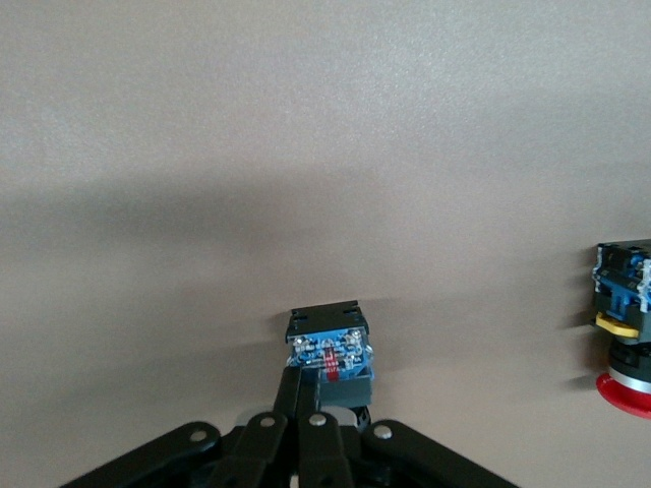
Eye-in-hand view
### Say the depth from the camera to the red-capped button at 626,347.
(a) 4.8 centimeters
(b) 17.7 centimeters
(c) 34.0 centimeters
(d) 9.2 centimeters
(b)

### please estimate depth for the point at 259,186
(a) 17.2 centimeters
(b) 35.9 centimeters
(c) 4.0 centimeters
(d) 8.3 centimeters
(a)

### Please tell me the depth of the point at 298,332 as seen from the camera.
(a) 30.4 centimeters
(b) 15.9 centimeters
(b)

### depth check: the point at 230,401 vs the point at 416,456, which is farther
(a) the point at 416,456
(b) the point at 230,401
(b)

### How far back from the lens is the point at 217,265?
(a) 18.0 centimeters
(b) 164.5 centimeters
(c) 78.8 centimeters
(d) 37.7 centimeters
(a)

